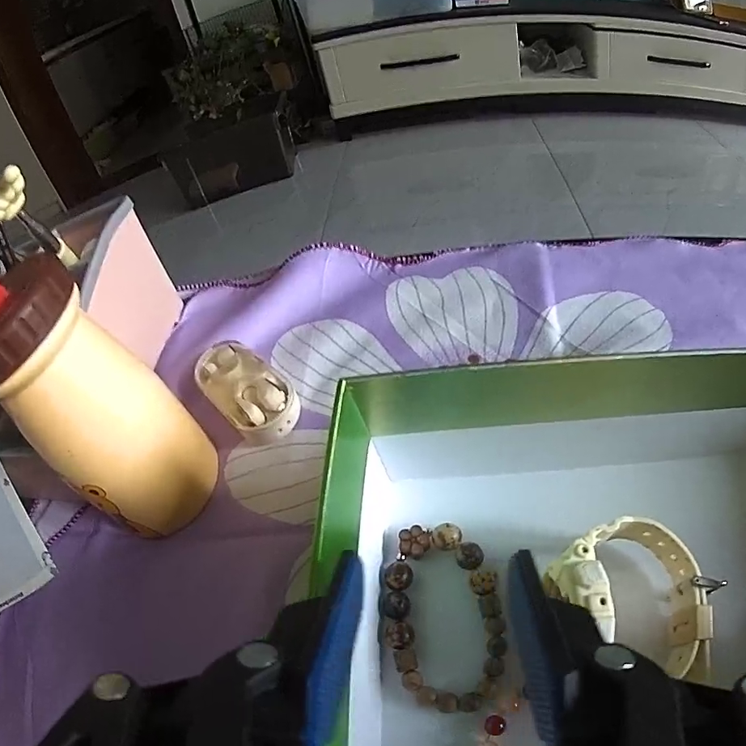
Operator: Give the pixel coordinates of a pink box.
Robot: [126, 280]
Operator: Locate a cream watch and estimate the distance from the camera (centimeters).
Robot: [636, 595], 17.8 cm
